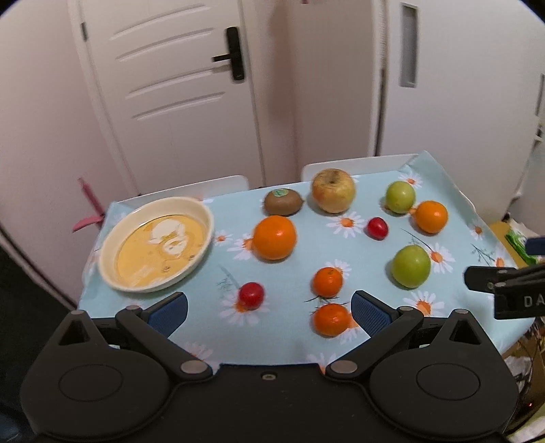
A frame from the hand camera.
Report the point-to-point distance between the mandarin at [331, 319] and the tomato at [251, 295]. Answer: 3.8 inches
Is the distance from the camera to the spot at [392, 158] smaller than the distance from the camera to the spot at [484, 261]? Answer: no
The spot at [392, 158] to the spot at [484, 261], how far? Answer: 10.9 inches
